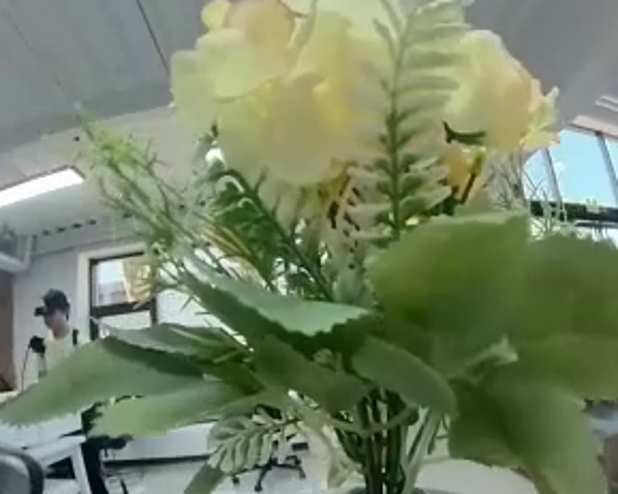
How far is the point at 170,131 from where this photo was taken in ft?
8.30

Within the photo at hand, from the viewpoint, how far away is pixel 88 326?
149.90 inches

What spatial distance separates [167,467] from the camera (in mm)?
2962

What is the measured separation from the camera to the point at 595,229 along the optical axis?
3.83 m

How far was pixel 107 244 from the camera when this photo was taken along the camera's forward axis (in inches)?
154.80

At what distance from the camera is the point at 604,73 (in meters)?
1.51

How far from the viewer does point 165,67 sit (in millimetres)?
1989

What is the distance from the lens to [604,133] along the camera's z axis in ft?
14.67

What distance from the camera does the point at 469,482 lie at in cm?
167.4
